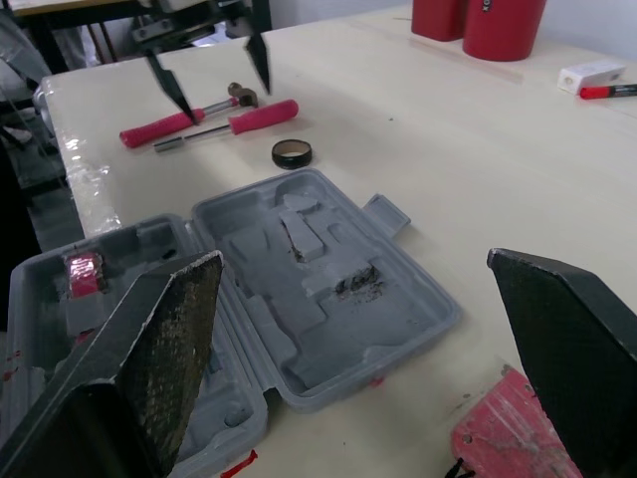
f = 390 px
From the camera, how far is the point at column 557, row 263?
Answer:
About 8.1 centimetres.
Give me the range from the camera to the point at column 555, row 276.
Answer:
Somewhere near 7.4 centimetres.
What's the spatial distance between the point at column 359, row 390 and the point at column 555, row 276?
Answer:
My estimate is 16.6 centimetres.
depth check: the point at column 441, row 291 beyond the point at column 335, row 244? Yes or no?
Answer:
no
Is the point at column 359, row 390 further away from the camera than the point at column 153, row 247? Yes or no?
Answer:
no
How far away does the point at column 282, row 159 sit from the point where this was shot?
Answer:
That's 38.9 centimetres.
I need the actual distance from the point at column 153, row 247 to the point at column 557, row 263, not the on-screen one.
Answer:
About 28.6 centimetres, straight-line.
